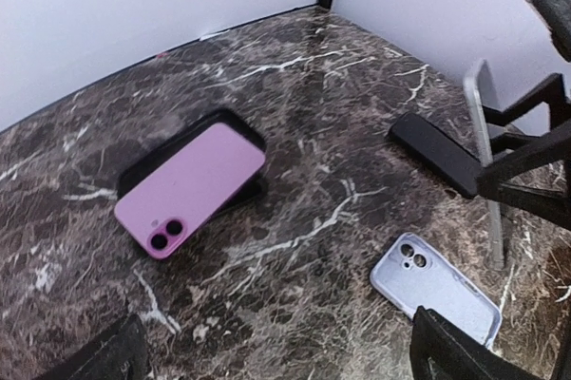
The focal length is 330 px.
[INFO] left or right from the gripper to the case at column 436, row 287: right
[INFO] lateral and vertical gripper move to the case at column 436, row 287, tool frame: right by 16.3 cm / down by 14.3 cm
